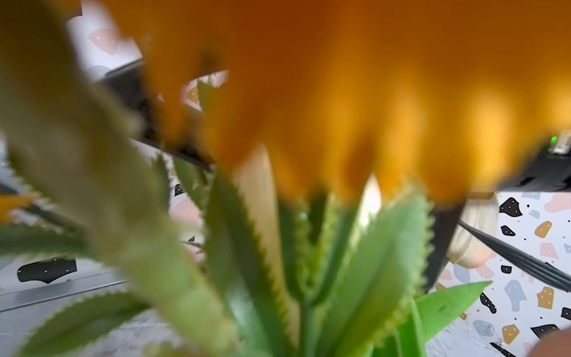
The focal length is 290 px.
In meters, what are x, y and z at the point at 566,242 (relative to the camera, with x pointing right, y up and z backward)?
(0.550, -0.116, -0.564)

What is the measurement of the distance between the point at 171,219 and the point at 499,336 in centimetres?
80.9

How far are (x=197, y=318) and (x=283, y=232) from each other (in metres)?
0.018

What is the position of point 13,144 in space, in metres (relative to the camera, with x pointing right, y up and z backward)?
(-0.034, 0.004, -0.037)

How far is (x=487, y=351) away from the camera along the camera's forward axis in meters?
0.565

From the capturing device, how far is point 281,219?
4.6cm

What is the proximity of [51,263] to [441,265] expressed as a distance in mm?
425

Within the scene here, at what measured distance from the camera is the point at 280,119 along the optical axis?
0.138ft

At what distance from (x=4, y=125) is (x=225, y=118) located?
0.026 meters

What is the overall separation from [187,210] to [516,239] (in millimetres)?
759

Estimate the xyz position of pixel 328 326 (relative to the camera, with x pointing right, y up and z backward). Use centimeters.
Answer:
(0.6, -2.0, -4.4)

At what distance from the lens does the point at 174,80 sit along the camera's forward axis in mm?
41

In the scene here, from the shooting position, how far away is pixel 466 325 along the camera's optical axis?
612 millimetres

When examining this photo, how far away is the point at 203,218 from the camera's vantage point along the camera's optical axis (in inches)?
1.87

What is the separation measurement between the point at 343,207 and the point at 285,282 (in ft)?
0.044

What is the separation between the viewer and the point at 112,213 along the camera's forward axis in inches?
1.56

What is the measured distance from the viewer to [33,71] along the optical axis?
0.116 feet

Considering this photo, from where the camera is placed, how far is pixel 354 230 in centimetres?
4.5
